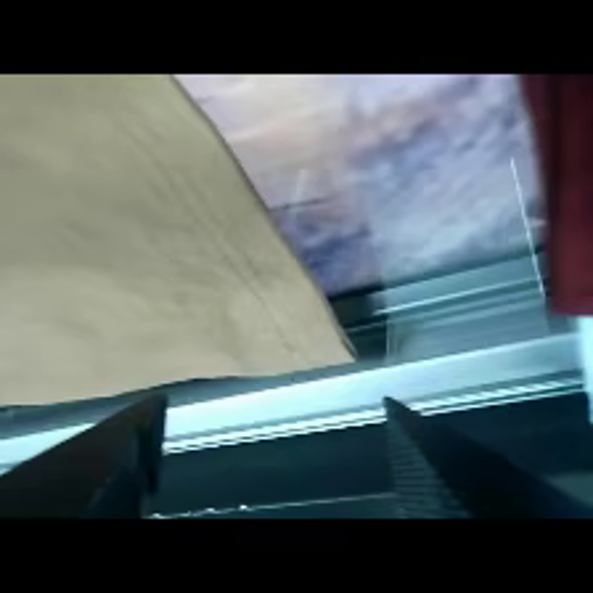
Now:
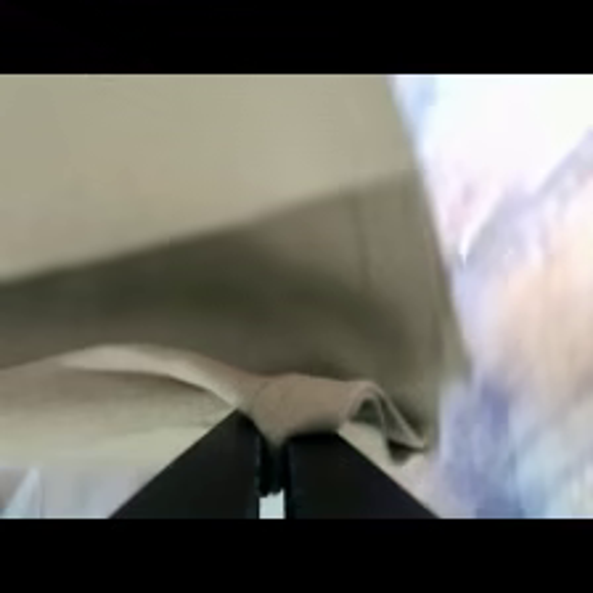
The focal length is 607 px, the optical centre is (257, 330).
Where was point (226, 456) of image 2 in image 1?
on the gripper
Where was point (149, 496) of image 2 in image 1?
on the gripper
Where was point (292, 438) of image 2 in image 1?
on the gripper
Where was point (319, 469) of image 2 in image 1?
on the gripper
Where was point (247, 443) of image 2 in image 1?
on the gripper
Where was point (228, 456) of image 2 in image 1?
on the gripper
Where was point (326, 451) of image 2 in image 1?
on the gripper
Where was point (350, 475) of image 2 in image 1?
on the gripper
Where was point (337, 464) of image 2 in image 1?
on the gripper
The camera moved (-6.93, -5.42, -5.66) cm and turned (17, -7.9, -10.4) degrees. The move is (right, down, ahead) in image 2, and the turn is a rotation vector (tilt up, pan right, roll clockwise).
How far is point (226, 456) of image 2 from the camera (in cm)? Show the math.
In image 1: it moves with the camera, so can't triangulate
Estimated depth ≈ 12.1 cm
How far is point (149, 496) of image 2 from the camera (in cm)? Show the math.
In image 1: it moves with the camera, so can't triangulate
Estimated depth ≈ 10.3 cm
